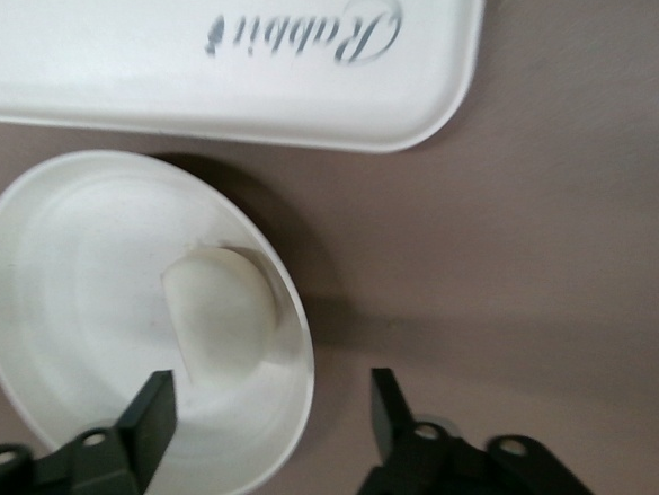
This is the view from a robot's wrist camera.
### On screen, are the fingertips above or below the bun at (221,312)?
Below

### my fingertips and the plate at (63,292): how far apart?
About 16.1 centimeters

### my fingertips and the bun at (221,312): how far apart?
About 6.9 centimeters

